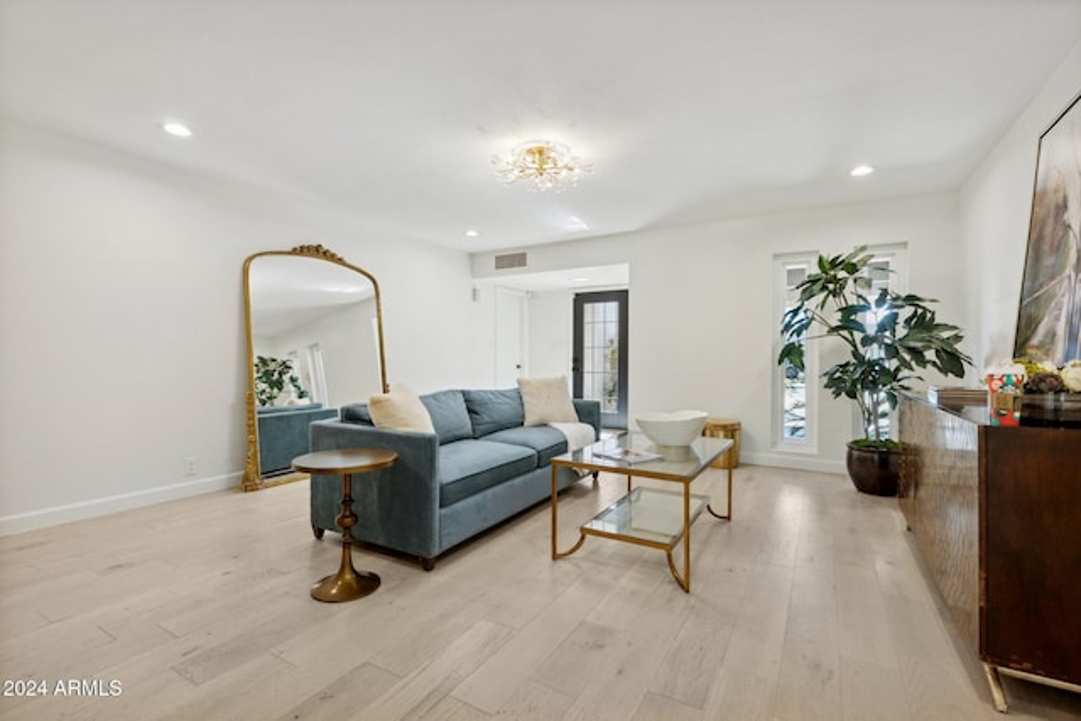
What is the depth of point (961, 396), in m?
2.25
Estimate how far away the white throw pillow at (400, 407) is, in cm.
271.5
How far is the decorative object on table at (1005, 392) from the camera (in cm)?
150.1
